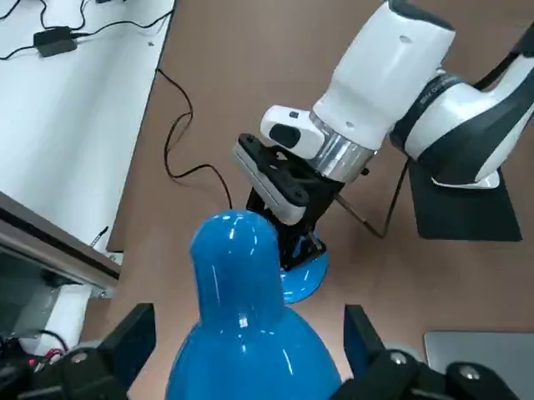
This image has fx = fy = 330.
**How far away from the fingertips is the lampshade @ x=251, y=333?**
14 mm

